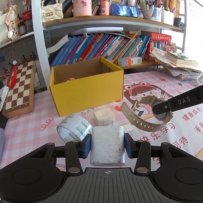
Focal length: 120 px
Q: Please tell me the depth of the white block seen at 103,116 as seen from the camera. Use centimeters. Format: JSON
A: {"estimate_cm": 32.9}
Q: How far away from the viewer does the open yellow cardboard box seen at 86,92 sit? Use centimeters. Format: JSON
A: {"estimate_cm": 36.6}
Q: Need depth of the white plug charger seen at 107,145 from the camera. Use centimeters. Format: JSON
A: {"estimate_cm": 12.3}
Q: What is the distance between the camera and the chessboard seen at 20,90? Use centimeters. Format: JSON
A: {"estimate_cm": 40.6}
